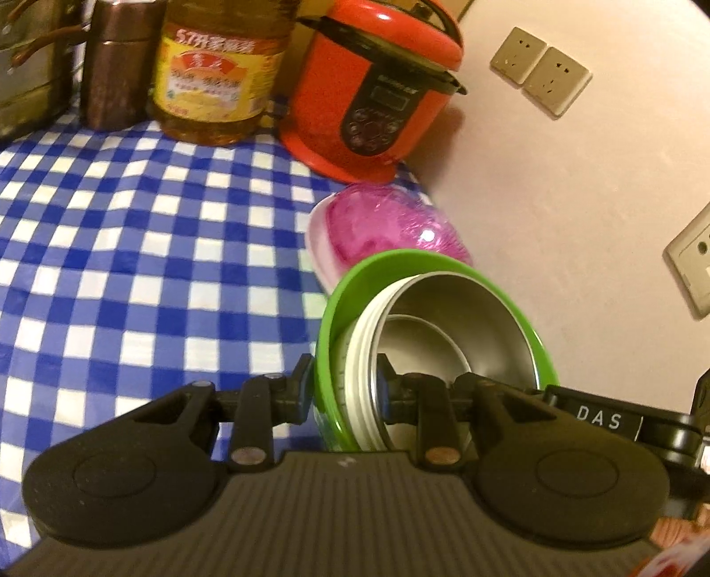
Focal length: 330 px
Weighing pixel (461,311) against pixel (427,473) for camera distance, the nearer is pixel (427,473).
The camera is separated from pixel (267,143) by 44.4 cm.
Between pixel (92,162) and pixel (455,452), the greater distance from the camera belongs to pixel (92,162).
